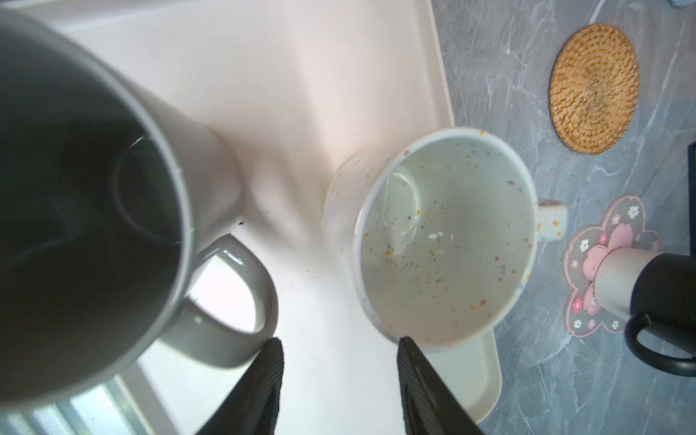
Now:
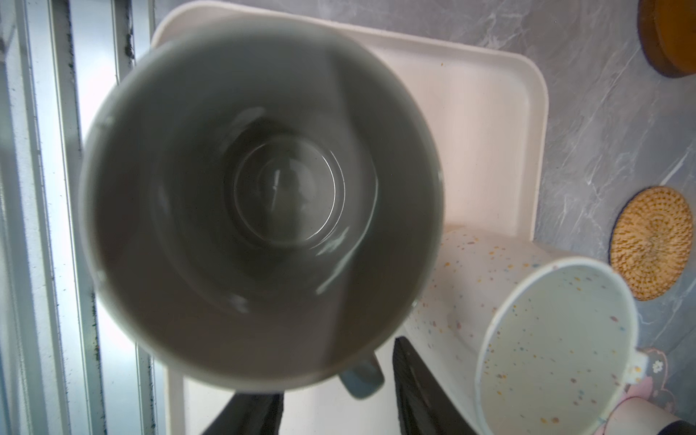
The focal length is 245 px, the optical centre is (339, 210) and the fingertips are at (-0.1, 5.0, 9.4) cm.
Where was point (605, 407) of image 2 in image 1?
[523, 273]
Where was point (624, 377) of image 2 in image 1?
[535, 237]
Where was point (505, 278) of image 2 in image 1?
[365, 183]
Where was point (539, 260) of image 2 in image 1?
[396, 151]
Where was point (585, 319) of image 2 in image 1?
[493, 194]
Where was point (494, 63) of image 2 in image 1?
out of view
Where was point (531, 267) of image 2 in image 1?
[386, 162]
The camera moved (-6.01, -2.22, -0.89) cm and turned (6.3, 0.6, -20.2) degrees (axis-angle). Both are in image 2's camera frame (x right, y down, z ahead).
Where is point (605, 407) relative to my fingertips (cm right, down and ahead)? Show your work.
Same point in image 1: (523, 273)
Lens distortion: small
Corrected for the turn = (523, 273) rotated by (-6.3, -0.6, 20.2) degrees = (489, 364)
Parallax in x = 489 − 605 = -116 px
Pixels from centre = 489 − 339 = 150 px
Depth = (focal length × move right − pixels from centre × move ahead) / parallax = (245 × (-6.01) − 150 × (-0.89)) / (-116) = (-1472.45 − (-133.5)) / (-116) = -1338.95 / (-116) = 11.5 cm
Right of the camera ≈ 12.5 cm
Down from the camera ≈ 8.6 cm
From the fingertips = (right, down, depth) − fingertips = (12.5, 8.6, 11.5) − (-0.1, 5.0, 9.4) = (12.6, 3.6, 2.1) cm
Would closing now pinch that exact spot? no
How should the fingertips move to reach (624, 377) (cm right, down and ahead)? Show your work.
Same point in image 1: (535, 237)
Lens distortion: small
Corrected for the turn = (535, 237) rotated by (-6.3, -0.6, 20.2) degrees = (511, 332)
Parallax in x = 511 − 624 = -113 px
Pixels from centre = 511 − 339 = 172 px
Depth = (focal length × move right − pixels from centre × move ahead) / parallax = (245 × (-6.01) − 172 × (-0.89)) / (-113) = (-1472.45 − (-153.08)) / (-113) = -1319.37 / (-113) = 11.7 cm
Right of the camera ≈ 13.7 cm
Down from the camera ≈ 7.5 cm
From the fingertips = (right, down, depth) − fingertips = (13.7, 7.5, 11.7) − (-0.1, 5.0, 9.4) = (13.8, 2.5, 2.3) cm
Would closing now pinch that exact spot? no
